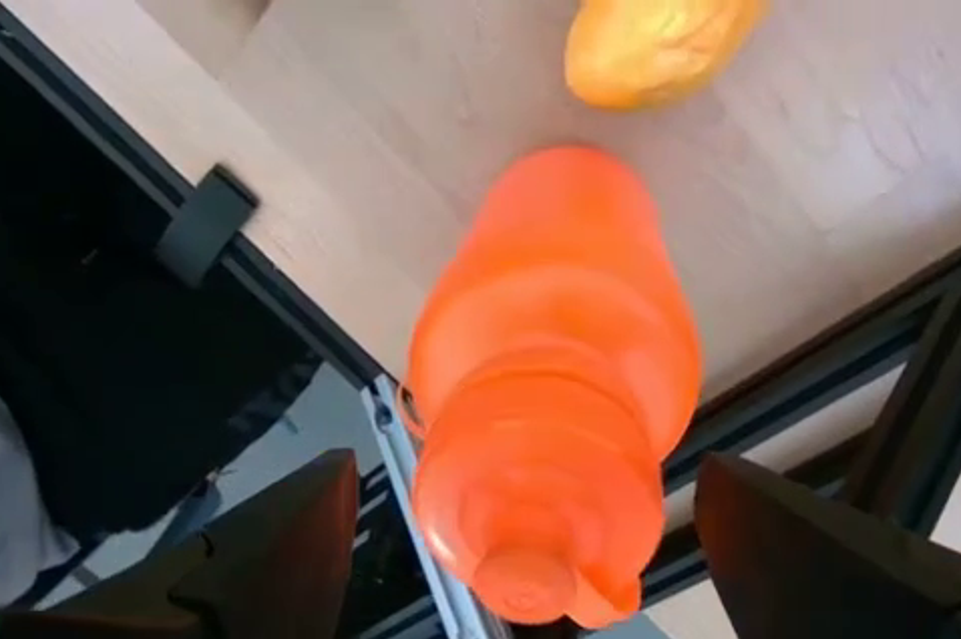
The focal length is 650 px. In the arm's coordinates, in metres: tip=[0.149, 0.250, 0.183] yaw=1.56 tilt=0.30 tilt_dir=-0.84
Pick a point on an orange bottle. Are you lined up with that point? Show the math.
Orange bottle: pixel (547, 402)
Going straight down, the gripper lands at: (522, 473)
Gap right in the picture ≈ 0.002 m
Gap up in the picture ≈ 0.007 m
Picture right, in the arm's axes = (cos(yaw), sin(yaw)) = (cos(1.56), sin(1.56)) = (0.011, 1.000)
Picture up, in the arm's axes = (-sin(yaw), cos(yaw)) = (-1.000, 0.011)
Move = gap right × picture right + gap up × picture up = 0.002 × (0.011, 1.000) + 0.007 × (-1.000, 0.011) = (-0.007, 0.002) m
New position = tip + move = (0.149, 0.250) + (-0.007, 0.002) = (0.142, 0.252) m
Length of the move = √((-0.007)² + 0.002²) = 0.007 m
Lined up (within 0.02 m)? 0.007 < 0.02, so yes
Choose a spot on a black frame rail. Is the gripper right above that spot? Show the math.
Black frame rail: pixel (298, 308)
Going straight down, the gripper lands at: (522, 473)
Gap right in the picture ≈ -0.128 m
Gap up in the picture ≈ -0.068 m, ignoring height (the point only appears above the landing spot because of the viewpoint)
Picture right, in the arm's axes = (cos(yaw), sin(yaw)) = (cos(1.56), sin(1.56)) = (0.011, 1.000)
Picture up, in the arm's axes = (-sin(yaw), cos(yaw)) = (-1.000, 0.011)
Move = gap right × picture right + gap up × picture up = -0.128 × (0.011, 1.000) + (-0.068) × (-1.000, 0.011) = (0.067, -0.129) m
New position = tip + move = (0.149, 0.250) + (0.067, -0.129) = (0.216, 0.121) m
Length of the move = √(0.067² + (-0.129)²) = 0.145 m
Lined up (within 0.02 m)? 0.145 ≥ 0.02, so no
